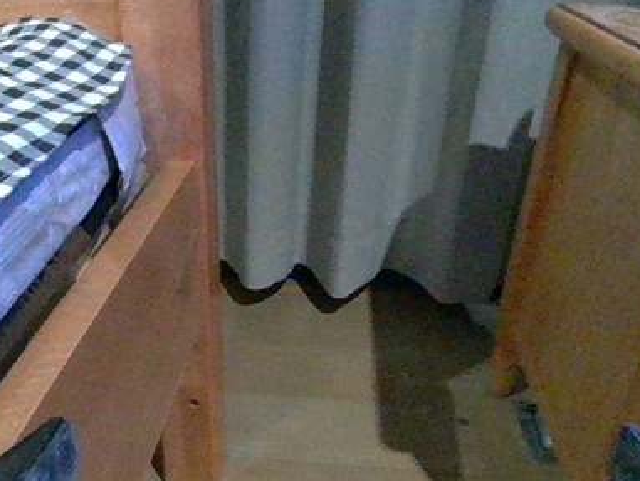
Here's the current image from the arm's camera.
From the viewpoint of this photo, point <610, 211> is 23.0 inches away.
From the viewpoint of this photo, point <19, 276> is 11.8 inches away.
From the viewpoint of this photo, point <296, 285> is 45.5 inches away.
